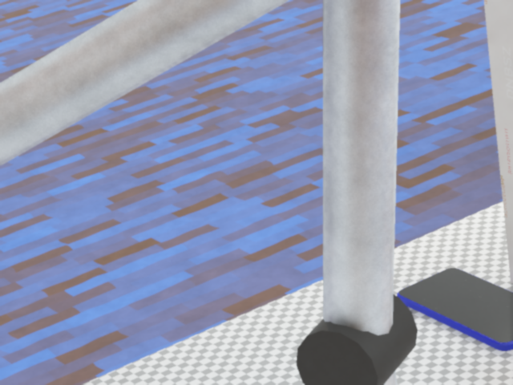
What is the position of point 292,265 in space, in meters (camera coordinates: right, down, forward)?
(0.076, 0.153, 3.118)

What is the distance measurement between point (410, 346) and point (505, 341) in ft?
0.622

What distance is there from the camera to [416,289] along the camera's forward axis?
4.446 feet

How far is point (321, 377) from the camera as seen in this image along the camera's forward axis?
1.056m

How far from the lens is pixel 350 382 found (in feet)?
3.426

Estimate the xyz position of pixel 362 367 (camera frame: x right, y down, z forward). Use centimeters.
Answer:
(7.4, 12.1, 103.4)

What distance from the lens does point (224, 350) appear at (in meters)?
1.320

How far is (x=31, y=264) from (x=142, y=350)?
56.0 centimetres

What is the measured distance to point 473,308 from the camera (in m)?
1.306

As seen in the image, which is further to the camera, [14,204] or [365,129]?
[14,204]

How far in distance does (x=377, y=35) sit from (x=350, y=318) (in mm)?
208

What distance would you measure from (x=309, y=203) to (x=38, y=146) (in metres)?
0.975

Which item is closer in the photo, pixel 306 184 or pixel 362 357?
pixel 362 357

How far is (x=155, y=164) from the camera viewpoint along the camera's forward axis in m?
3.798

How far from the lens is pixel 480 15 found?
4564 mm

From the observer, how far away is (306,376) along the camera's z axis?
1.062 meters

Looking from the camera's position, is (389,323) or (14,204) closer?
(389,323)
